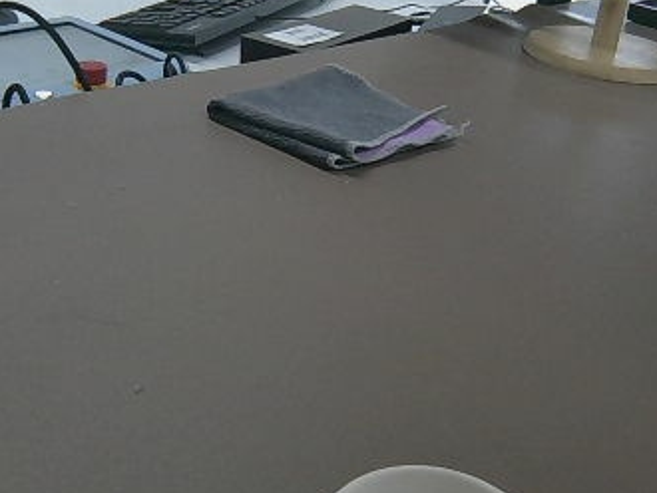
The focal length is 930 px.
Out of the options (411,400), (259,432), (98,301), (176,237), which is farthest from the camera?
(176,237)

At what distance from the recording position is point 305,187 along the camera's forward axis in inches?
20.94

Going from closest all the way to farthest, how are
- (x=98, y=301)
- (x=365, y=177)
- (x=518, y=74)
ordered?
(x=98, y=301), (x=365, y=177), (x=518, y=74)

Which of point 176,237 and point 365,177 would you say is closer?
point 176,237

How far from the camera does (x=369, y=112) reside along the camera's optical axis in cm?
62.1

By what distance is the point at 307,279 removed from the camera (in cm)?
43.5

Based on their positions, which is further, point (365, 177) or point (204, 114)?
point (204, 114)

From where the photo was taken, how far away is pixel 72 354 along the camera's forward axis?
1.198 ft

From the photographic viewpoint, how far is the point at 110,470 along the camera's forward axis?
30.9 centimetres

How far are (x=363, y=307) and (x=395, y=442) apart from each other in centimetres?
9.4

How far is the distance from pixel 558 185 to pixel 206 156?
216 mm

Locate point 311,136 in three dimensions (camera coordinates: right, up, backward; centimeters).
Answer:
(-1.0, 6.8, -57.1)

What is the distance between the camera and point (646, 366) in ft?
1.288

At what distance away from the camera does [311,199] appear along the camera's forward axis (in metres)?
0.516

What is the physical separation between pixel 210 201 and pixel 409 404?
0.194m

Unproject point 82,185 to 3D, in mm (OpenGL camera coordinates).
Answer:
(-131, 32, -505)

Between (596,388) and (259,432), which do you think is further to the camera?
(596,388)

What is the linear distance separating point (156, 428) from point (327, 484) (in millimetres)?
65

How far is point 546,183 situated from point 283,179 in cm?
16.4

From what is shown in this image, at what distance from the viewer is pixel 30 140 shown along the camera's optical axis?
554 mm

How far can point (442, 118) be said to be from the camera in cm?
66.3

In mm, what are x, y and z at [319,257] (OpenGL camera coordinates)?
(-4, -5, -456)

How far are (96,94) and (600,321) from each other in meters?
0.378
